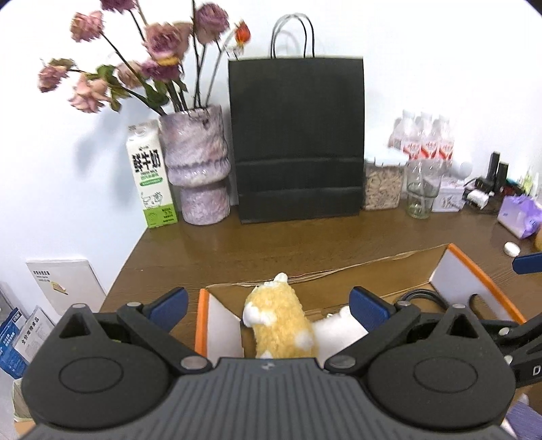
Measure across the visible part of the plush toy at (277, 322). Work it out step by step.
True span ≈ 5.2 cm
Opposite edges: (253, 331), (304, 313)
Span in the image = sqrt((304 - 253)^2 + (331 - 313)^2) = 54 px
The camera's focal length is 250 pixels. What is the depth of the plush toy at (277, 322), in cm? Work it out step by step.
Distance from the camera = focal length * true span / span in the image = 250 * 5.2 / 54 = 24.1 cm
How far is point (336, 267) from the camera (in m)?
0.39
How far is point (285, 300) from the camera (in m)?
0.23
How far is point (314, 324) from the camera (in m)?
0.24
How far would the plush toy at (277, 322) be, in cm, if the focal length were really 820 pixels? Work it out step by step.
Distance from the camera = focal length * true span / span in the image = 820 * 5.2 / 54 = 79.0 cm
